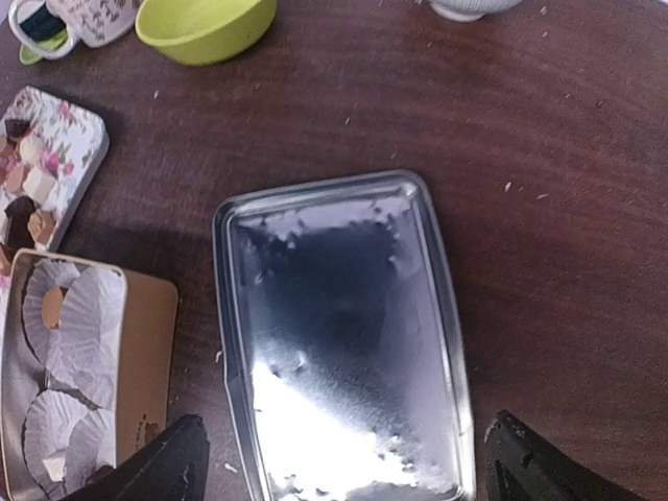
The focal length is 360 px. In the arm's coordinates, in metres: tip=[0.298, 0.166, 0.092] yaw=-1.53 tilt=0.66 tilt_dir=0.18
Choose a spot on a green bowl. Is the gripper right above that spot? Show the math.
Green bowl: at (193, 39)
Spot straight below the gripper: (362, 390)
Error right in the picture ≈ -0.097 m
Error up in the picture ≈ 0.206 m
Picture right, in the arm's axes = (cos(yaw), sin(yaw)) = (cos(-1.53), sin(-1.53)) = (0.041, -0.999)
Picture up, in the arm's axes = (-sin(yaw), cos(yaw)) = (0.999, 0.041)
Move = error right × picture right + error up × picture up = -0.097 × (0.041, -0.999) + 0.206 × (0.999, 0.041) = (0.202, 0.105) m
New position = tip + move = (0.298, 0.166) + (0.202, 0.105) = (0.500, 0.271) m
Length of the move = √(0.202² + 0.105²) = 0.228 m
Lined up (within 0.02 m)? 0.228 ≥ 0.02, so no
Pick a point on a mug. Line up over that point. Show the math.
Mug: at (94, 21)
Spot straight below the gripper: (362, 390)
Error right in the picture ≈ -0.235 m
Error up in the picture ≈ 0.297 m
Picture right, in the arm's axes = (cos(yaw), sin(yaw)) = (cos(-1.53), sin(-1.53)) = (0.041, -0.999)
Picture up, in the arm's axes = (-sin(yaw), cos(yaw)) = (0.999, 0.041)
Move = error right × picture right + error up × picture up = -0.235 × (0.041, -0.999) + 0.297 × (0.999, 0.041) = (0.287, 0.247) m
New position = tip + move = (0.298, 0.166) + (0.287, 0.247) = (0.585, 0.413) m
Length of the move = √(0.287² + 0.247²) = 0.379 m
Lined up before moving (within 0.02 m)? 0.379 ≥ 0.02, so no
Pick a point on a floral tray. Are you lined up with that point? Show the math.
Floral tray: at (73, 133)
Spot straight below the gripper: (362, 390)
Error right in the picture ≈ -0.245 m
Error up in the picture ≈ 0.191 m
Picture right, in the arm's axes = (cos(yaw), sin(yaw)) = (cos(-1.53), sin(-1.53)) = (0.041, -0.999)
Picture up, in the arm's axes = (-sin(yaw), cos(yaw)) = (0.999, 0.041)
Move = error right × picture right + error up × picture up = -0.245 × (0.041, -0.999) + 0.191 × (0.999, 0.041) = (0.181, 0.253) m
New position = tip + move = (0.298, 0.166) + (0.181, 0.253) = (0.479, 0.419) m
Length of the move = √(0.181² + 0.253²) = 0.311 m
Lined up (within 0.02 m)? 0.311 ≥ 0.02, so no
